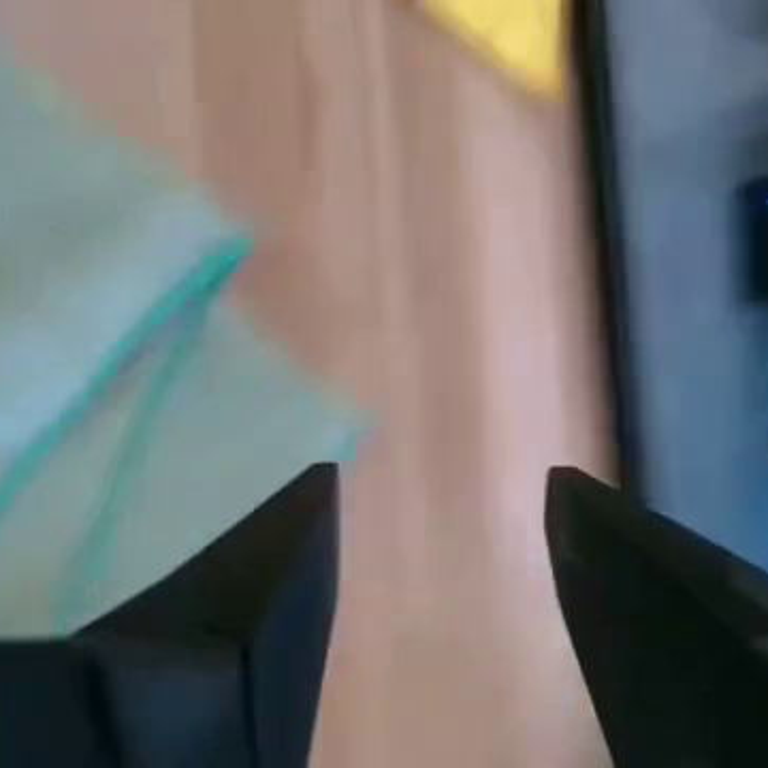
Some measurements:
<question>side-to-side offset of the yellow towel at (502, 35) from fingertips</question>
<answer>42 mm right</answer>
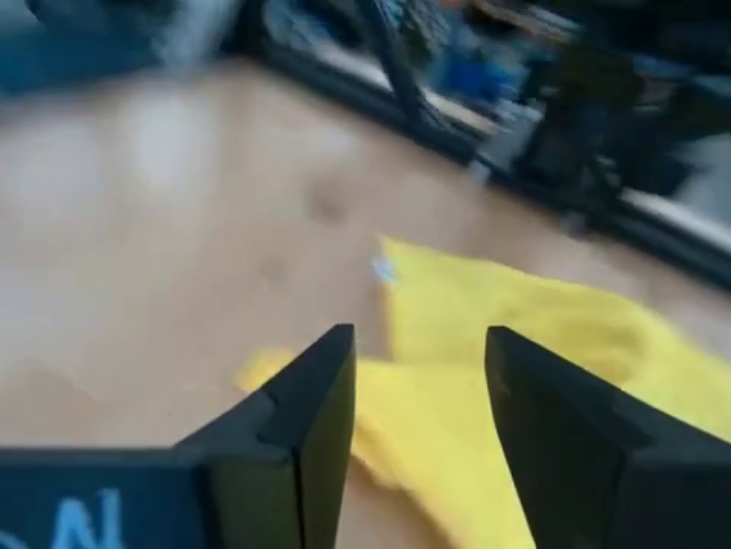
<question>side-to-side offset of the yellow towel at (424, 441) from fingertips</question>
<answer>16 mm right</answer>
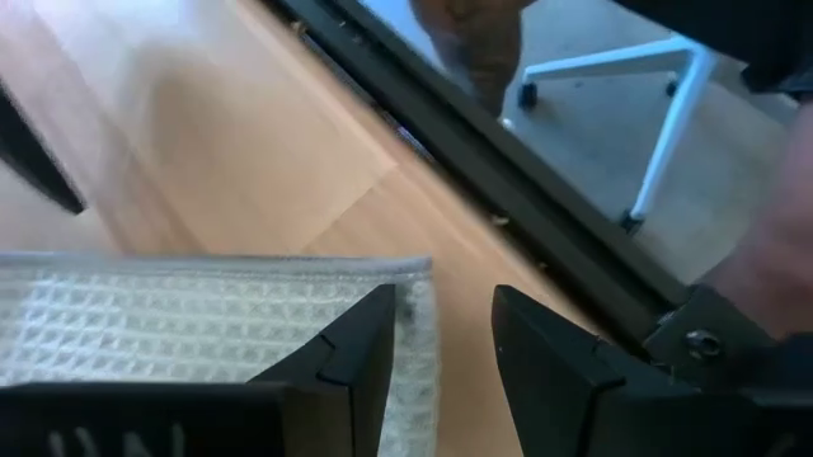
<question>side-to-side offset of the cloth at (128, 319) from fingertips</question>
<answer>103 mm left</answer>
